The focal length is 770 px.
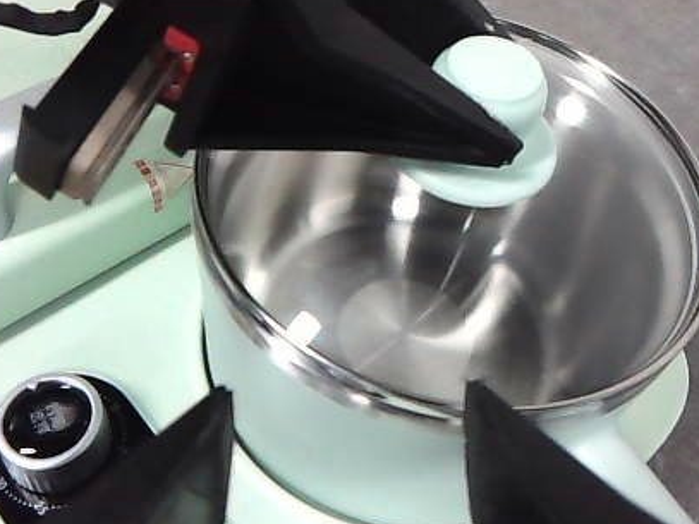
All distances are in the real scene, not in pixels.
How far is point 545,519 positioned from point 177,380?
0.21 metres

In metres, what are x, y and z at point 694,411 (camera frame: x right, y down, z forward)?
(0.158, 0.068, 0.361)

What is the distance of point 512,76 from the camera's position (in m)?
0.20

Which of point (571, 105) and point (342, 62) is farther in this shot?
point (571, 105)

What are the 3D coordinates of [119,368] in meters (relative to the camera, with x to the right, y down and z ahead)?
(-0.083, 0.038, 0.281)

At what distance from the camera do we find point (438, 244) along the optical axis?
0.30 m

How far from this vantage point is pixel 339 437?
0.691 ft

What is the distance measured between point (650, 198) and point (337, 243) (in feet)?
0.38

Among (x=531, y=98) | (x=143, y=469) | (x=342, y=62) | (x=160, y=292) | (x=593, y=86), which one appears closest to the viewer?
(x=143, y=469)

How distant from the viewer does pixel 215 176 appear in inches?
9.18

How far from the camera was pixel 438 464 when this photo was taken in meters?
0.21

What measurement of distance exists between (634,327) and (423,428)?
8.7 cm

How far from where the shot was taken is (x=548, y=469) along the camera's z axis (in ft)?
0.30

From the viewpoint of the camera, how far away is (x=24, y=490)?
25.0 centimetres

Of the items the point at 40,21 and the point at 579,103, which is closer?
the point at 579,103

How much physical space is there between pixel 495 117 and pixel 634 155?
8.1 cm

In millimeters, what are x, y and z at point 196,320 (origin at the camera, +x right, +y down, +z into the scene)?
(-58, 22, 296)

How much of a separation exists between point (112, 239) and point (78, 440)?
79 millimetres

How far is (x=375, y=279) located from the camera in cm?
31.1

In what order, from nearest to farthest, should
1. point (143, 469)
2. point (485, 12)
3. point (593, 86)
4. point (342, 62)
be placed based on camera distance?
point (143, 469), point (342, 62), point (485, 12), point (593, 86)

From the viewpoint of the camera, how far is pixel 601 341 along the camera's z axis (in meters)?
0.26

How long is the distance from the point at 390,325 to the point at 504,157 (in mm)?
129

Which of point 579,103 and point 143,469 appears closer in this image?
point 143,469
